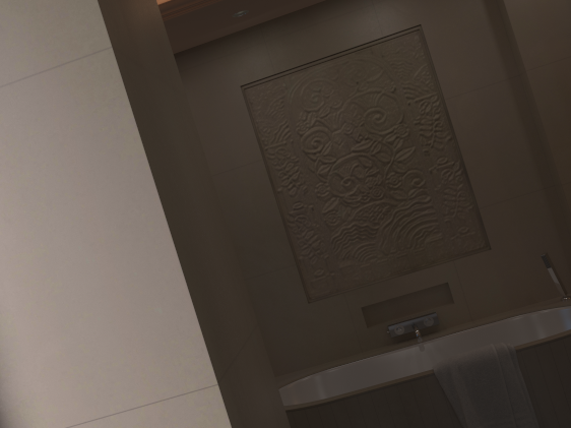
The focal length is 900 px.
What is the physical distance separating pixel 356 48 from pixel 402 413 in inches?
84.4

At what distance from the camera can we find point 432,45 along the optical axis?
17.1 feet

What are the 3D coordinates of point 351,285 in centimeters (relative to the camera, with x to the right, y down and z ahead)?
(38, 41, 528)

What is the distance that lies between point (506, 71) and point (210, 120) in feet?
5.50

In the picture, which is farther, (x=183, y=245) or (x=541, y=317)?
(x=541, y=317)

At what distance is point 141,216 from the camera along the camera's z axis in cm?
160

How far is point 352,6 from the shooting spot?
206 inches

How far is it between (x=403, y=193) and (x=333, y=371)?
3.58 feet

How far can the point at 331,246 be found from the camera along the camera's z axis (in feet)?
17.3

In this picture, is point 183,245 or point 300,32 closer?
point 183,245

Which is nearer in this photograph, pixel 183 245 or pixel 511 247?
pixel 183 245

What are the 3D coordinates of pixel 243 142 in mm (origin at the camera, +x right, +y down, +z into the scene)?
(-248, -414, 5275)

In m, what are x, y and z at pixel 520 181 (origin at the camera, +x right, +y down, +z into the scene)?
(1.30, -0.18, 5.19)

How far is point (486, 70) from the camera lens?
519cm

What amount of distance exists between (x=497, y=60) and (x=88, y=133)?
395cm

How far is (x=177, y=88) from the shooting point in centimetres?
227

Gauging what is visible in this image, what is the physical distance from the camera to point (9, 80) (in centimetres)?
161

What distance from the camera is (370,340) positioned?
17.2 feet

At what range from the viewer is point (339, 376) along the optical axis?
5.09 metres

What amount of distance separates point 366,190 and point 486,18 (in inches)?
45.2

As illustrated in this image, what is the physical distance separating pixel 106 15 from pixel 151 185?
0.33 metres
